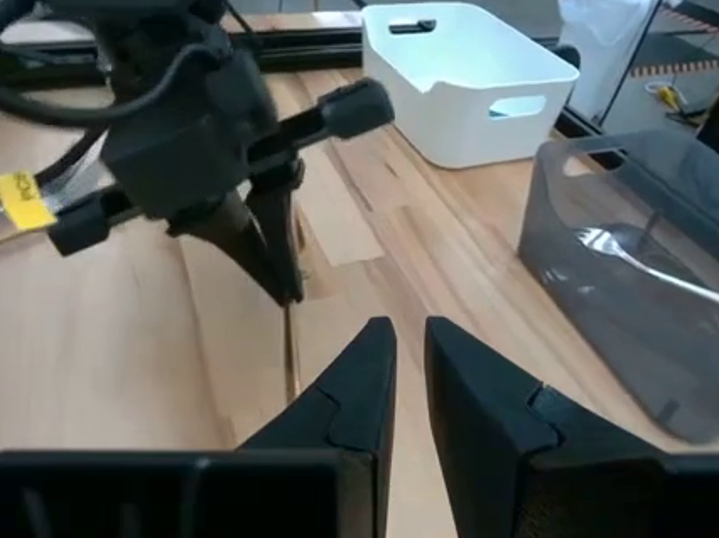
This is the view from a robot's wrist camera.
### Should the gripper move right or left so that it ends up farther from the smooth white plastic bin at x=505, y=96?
left

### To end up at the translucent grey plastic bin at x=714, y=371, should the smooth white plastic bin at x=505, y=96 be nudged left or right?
right

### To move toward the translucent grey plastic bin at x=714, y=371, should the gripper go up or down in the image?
down

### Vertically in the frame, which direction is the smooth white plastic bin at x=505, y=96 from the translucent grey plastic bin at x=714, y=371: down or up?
up

